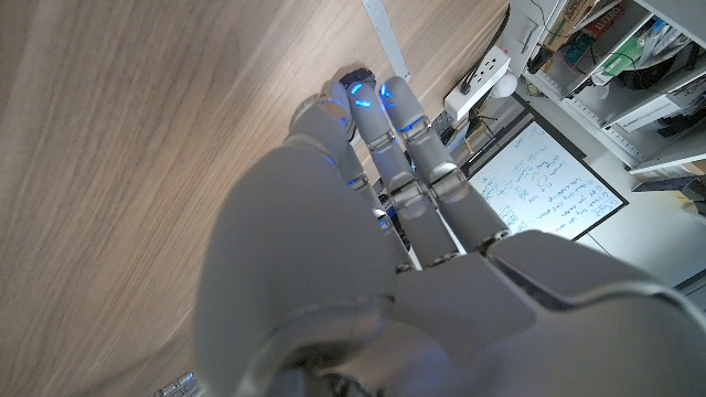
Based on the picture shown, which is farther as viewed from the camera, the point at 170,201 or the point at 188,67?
the point at 170,201

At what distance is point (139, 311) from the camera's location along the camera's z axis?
0.385 meters

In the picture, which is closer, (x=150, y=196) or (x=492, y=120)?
(x=150, y=196)

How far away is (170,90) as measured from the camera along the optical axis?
185 mm

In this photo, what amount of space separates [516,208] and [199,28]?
7.019 ft

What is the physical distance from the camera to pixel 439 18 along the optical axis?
13.17 inches

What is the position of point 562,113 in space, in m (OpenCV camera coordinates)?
(1.520, -0.657, 1.786)

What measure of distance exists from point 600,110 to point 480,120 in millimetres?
799

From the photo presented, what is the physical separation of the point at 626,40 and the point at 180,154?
1852 mm

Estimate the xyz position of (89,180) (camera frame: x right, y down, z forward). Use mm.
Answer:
(-210, -22, 194)

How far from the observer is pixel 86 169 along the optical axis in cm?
18.7

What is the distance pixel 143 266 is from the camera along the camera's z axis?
0.312m

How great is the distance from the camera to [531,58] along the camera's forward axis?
1.664m

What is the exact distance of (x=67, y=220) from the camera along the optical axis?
20.6 cm

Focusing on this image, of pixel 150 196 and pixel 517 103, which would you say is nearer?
pixel 150 196

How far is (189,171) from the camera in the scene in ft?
0.822

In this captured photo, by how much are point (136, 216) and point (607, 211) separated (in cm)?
237.3
